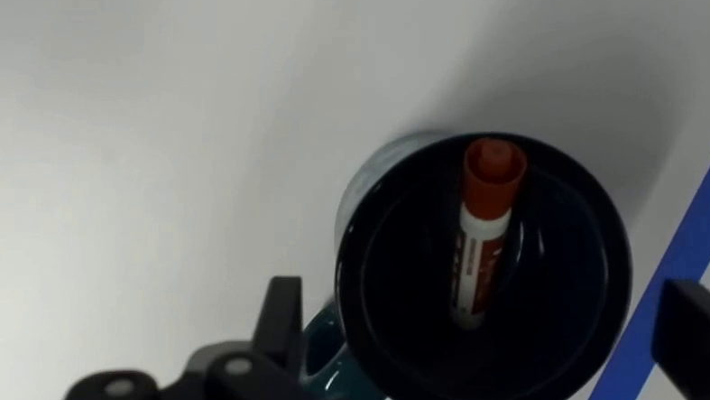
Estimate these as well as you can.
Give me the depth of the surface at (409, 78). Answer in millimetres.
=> 307 millimetres
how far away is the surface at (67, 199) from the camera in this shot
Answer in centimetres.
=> 30.0 centimetres
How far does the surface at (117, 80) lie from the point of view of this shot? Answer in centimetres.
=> 29.4 centimetres
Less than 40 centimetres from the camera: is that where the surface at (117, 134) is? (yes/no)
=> yes
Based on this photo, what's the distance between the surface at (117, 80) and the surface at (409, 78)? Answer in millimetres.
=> 130 millimetres
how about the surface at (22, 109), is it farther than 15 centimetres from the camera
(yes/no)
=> yes
